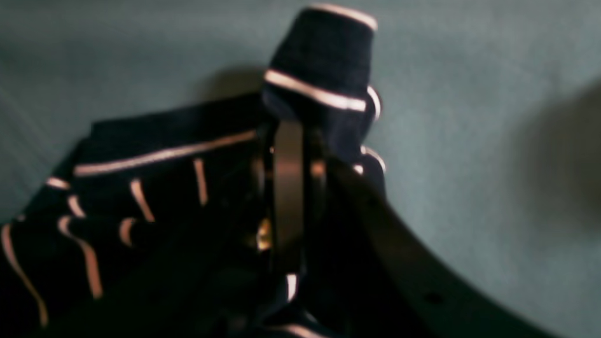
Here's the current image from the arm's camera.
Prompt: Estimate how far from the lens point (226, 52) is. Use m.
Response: 0.160 m

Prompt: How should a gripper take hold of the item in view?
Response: Pinch a raised fold gently.

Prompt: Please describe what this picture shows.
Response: The picture shows a crumpled, dark fabric item with light stripes lying on a grey-green surface, with a dark, blurred gripper in front of it.

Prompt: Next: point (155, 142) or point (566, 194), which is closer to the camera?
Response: Point (155, 142)

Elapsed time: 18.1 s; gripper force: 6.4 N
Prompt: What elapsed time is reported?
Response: The reported elapsed time is 18.1 s.

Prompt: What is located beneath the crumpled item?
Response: A plain grey-green surface.

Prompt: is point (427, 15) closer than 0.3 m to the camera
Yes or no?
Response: Yes

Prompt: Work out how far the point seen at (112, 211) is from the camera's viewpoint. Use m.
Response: 0.139 m

